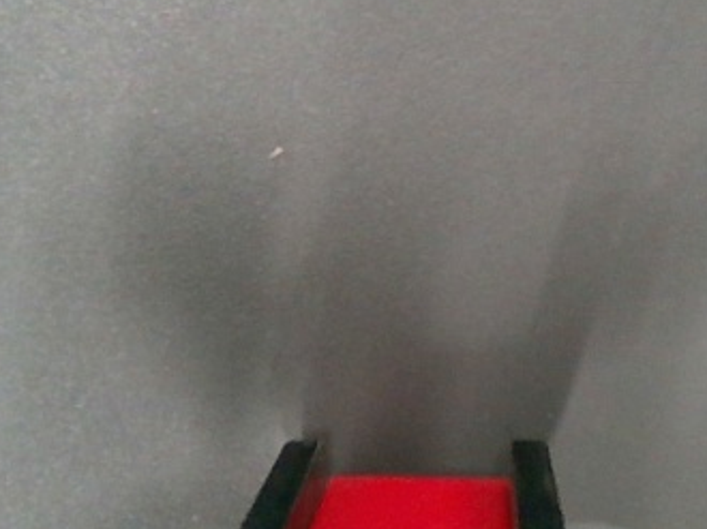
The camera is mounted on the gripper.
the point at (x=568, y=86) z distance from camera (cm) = 16
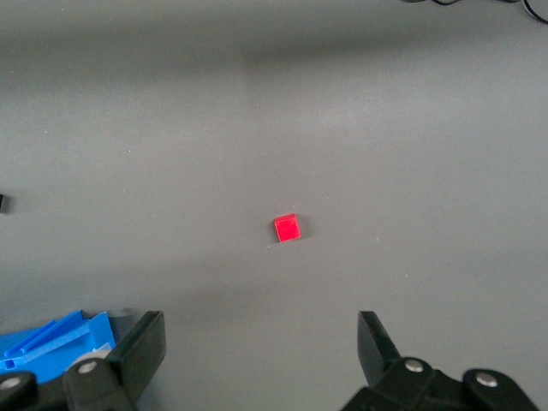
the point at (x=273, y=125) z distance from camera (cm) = 56
